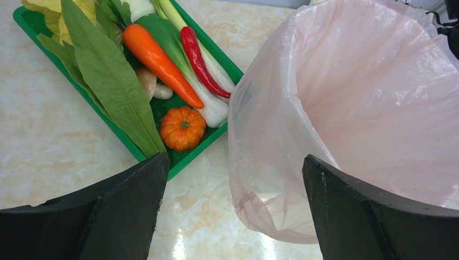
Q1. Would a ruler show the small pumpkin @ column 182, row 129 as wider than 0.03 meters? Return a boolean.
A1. True

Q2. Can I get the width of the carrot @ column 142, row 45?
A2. Looks like 0.034 meters.

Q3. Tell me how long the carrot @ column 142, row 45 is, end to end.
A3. Maybe 0.173 meters.

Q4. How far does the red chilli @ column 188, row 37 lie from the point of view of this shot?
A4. The camera is 0.404 meters from the red chilli @ column 188, row 37.

